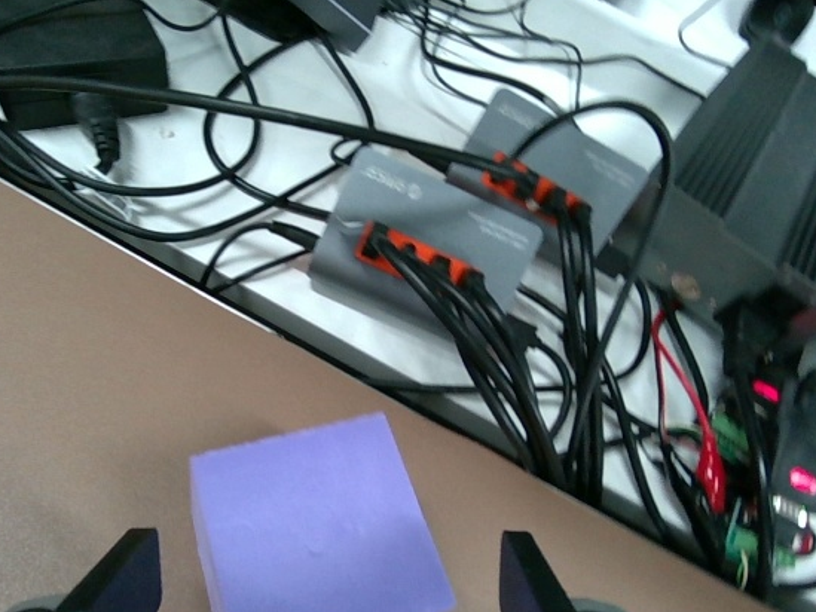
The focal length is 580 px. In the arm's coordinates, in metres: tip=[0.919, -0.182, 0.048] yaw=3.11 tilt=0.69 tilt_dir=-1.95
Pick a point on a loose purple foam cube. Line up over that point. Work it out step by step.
Loose purple foam cube: pixel (318, 563)
Where the gripper would land: (329, 562)
Gap right in the image ≈ -0.005 m
Gap up in the image ≈ -0.002 m
Image right, in the arm's axes = (cos(yaw), sin(yaw)) = (cos(3.11), sin(3.11)) = (-1.000, 0.032)
Image up, in the arm's axes = (-sin(yaw), cos(yaw)) = (-0.032, -1.000)
Move = gap right * image right + gap up * image up = -0.005 * (-1.000, 0.032) + (-0.002) * (-0.032, -1.000) = (0.005, 0.002) m
Goal = tip + move = (0.919, -0.182) + (0.005, 0.002) = (0.924, -0.180) m
Distance to move = sqrt(0.005^2 + 0.002^2) = 0.005 m
Lined up before moving (within 0.02 m)? 0.005 < 0.02, so yes
